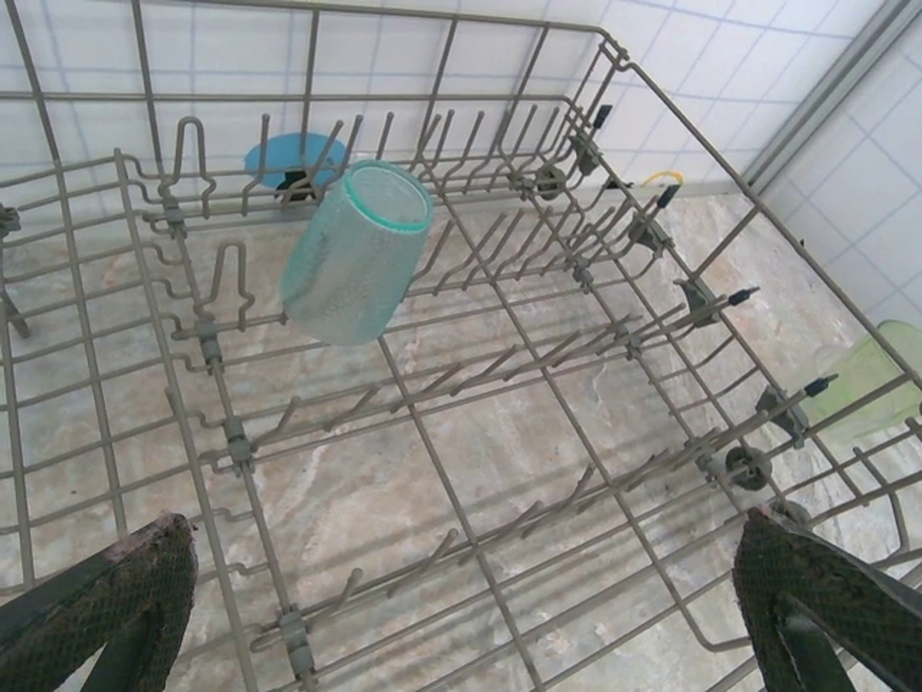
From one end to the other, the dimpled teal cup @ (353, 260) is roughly 113 mm.
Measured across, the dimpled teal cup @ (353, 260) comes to 67 mm.
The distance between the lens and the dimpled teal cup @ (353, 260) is 315 mm.
